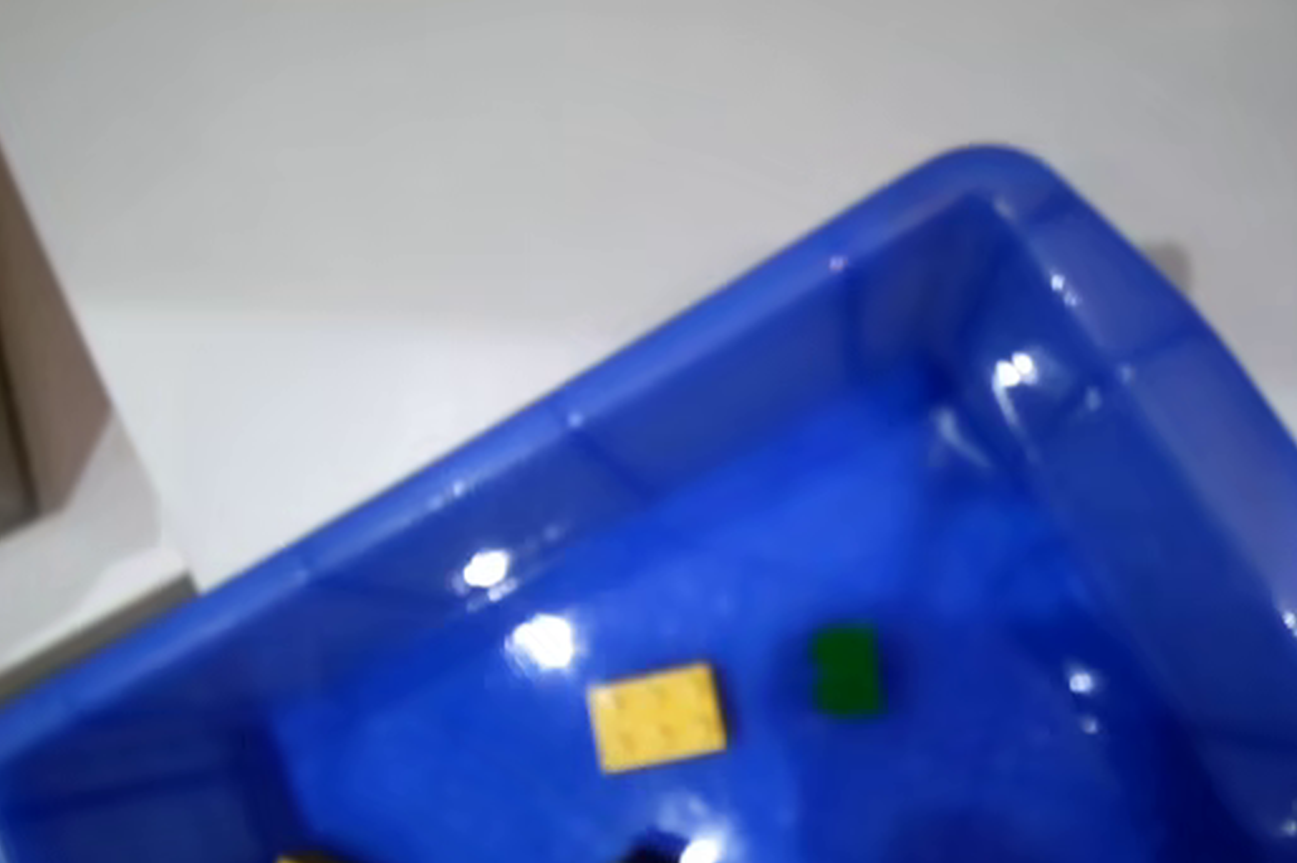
object width the yellow lego seen at (652,720):
1.6 centimetres
length (the yellow lego seen at (652,720)):
2.5 centimetres
